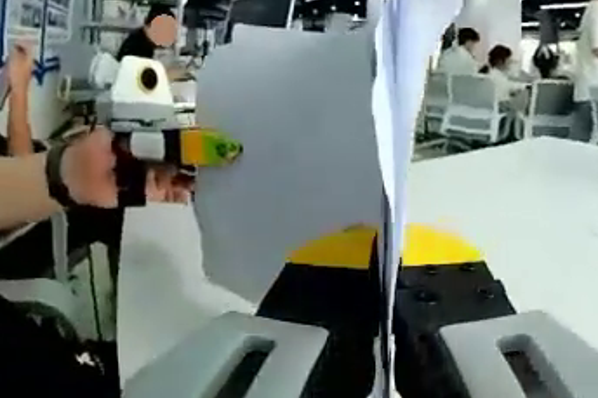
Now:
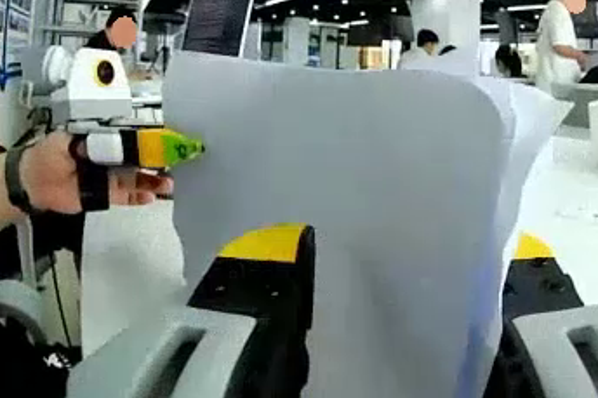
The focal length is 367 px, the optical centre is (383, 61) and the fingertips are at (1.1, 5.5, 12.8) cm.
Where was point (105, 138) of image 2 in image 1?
[147, 136]
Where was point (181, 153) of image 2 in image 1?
[220, 152]
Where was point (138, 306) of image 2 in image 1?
[173, 306]
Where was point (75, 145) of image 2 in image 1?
[118, 141]
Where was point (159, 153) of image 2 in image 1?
[199, 152]
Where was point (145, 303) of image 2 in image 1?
[180, 303]
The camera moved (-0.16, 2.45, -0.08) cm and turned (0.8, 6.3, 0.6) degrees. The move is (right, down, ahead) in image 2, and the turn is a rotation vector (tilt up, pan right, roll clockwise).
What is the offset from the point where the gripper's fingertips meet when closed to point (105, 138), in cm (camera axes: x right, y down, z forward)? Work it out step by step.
Same point in image 1: (147, 136)
Lens distortion: too large to triangulate
Depth ≈ 20.1 cm
Right of the camera ≈ -19.7 cm
Down from the camera ≈ 5.5 cm
Offset = (right, down, depth) − fingertips = (-19.7, 5.5, 20.1) − (1.1, 5.5, 12.8) = (-20.8, 0.0, 7.3) cm
Is that point where the fingertips would close? no
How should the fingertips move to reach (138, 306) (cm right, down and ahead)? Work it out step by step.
Same point in image 1: (173, 306)
Lens distortion: too large to triangulate
Depth ≈ 19.9 cm
Right of the camera ≈ -20.2 cm
Down from the camera ≈ 20.2 cm
Offset = (right, down, depth) − fingertips = (-20.2, 20.2, 19.9) − (1.1, 5.5, 12.8) = (-21.3, 14.7, 7.1) cm
Is that point where the fingertips would close? no
